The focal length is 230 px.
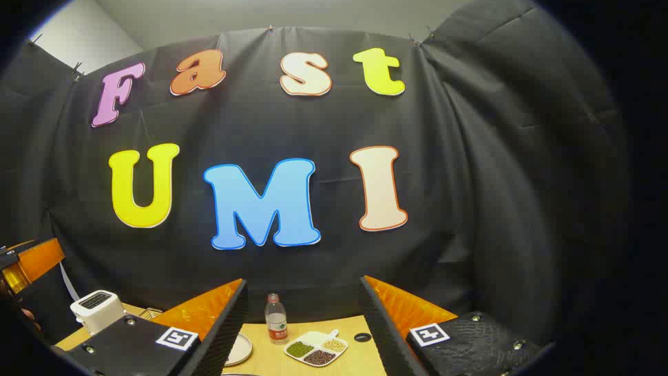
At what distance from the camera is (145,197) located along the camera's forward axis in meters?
0.548

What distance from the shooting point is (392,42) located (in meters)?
0.780

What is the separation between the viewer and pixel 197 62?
60.9 centimetres

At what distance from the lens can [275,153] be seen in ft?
2.161

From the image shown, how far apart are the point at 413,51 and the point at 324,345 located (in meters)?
1.332

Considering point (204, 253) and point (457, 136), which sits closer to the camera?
point (204, 253)

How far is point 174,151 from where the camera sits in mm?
586

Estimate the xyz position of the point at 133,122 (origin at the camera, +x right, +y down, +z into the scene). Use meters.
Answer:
(-0.727, -0.289, 0.528)

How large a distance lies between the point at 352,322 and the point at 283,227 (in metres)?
0.462

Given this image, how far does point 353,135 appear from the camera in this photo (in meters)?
0.711

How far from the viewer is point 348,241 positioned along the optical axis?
2.284 feet

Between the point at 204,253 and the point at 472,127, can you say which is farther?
the point at 472,127

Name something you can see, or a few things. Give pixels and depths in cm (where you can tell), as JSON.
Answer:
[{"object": "small black disc", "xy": [363, 337], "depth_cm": 55.0}, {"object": "white toaster", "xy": [96, 308]}, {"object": "bottle", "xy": [275, 319], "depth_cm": 51.7}]

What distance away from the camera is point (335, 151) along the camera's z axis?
0.697m

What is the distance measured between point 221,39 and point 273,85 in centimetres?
37.9

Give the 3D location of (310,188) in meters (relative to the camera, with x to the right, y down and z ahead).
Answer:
(-0.073, 0.001, 0.678)

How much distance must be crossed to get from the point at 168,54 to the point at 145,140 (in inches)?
18.00
